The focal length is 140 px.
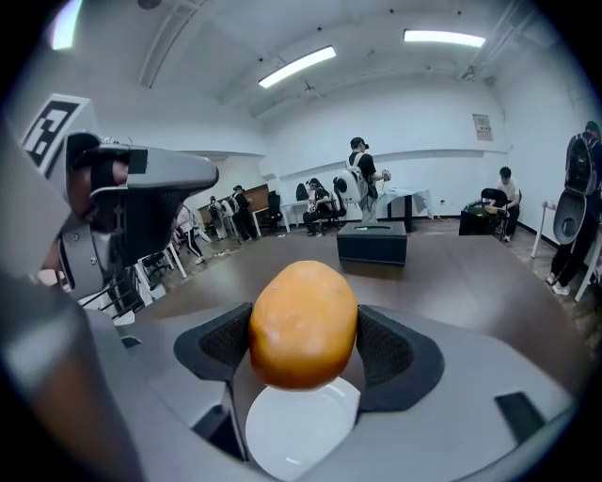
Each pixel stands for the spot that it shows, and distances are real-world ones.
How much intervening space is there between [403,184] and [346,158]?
1472mm

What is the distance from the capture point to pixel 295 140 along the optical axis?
3418mm

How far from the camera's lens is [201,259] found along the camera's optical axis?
3.317 m

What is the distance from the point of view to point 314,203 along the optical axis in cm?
320.1

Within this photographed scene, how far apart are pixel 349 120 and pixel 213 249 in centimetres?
514.8

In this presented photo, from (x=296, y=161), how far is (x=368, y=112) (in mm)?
2154

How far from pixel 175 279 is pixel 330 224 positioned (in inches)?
156.13

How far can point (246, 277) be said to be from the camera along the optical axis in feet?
1.686

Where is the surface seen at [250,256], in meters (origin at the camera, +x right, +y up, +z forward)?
(-0.266, -0.099, 0.706)

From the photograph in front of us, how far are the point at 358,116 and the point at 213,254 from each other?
5.100 m

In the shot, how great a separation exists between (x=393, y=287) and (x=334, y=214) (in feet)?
9.375

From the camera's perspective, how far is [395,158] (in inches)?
103.41

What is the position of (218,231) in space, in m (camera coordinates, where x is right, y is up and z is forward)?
(-3.294, 0.242, 5.160)

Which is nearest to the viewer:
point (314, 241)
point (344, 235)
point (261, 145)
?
point (344, 235)

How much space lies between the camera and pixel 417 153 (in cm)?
235.0

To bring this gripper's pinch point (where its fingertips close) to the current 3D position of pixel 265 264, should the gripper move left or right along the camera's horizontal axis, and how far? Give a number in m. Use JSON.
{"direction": "left", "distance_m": 0.149}

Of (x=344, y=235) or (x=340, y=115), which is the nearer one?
(x=344, y=235)

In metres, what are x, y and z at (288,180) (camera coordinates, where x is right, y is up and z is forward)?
(-0.420, 1.678, 4.039)

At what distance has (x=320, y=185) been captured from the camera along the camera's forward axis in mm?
3014

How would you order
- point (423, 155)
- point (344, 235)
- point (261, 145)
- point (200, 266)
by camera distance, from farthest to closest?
point (261, 145) → point (200, 266) → point (423, 155) → point (344, 235)

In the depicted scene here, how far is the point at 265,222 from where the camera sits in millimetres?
4389

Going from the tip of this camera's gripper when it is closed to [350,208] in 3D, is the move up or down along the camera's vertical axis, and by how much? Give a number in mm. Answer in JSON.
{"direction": "up", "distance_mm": 798}

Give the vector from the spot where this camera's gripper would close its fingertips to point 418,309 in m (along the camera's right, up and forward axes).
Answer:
(0.247, -0.097, 0.125)

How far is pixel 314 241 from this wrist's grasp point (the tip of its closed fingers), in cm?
62.6

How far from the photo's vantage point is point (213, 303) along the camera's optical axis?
388 millimetres

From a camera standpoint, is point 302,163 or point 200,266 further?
point 302,163

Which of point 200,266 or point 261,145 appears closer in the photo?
point 200,266
